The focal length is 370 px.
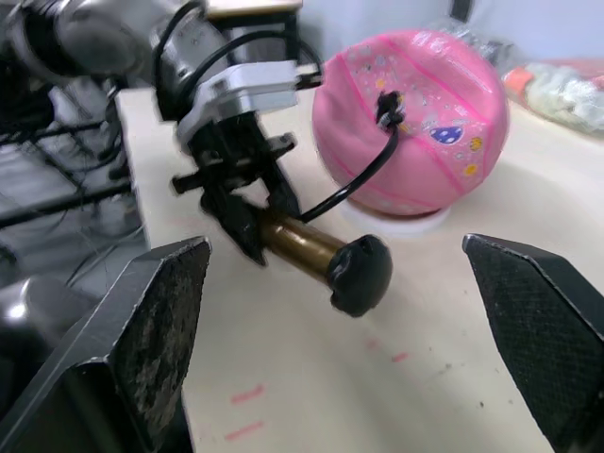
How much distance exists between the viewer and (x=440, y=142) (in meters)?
0.271

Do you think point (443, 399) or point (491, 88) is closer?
point (443, 399)

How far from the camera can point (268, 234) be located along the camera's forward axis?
253mm

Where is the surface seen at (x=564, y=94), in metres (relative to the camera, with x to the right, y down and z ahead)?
(0.380, -0.186, 0.527)

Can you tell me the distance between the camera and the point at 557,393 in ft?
0.217

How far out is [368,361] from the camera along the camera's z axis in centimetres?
22.5

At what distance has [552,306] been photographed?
0.067 m

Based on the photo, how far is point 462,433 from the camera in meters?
0.190

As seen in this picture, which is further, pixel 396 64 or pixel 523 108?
pixel 523 108

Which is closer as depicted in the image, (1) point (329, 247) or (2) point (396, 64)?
(1) point (329, 247)

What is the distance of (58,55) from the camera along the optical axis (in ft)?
0.928

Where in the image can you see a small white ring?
(396, 220)

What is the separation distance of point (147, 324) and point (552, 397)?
0.245 feet

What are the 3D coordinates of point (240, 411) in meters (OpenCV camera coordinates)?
(-0.034, 0.103, 0.202)

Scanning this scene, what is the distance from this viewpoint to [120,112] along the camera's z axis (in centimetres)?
60.6

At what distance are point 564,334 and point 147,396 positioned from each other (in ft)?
0.240

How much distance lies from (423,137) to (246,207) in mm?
141

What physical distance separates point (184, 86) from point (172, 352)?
219mm
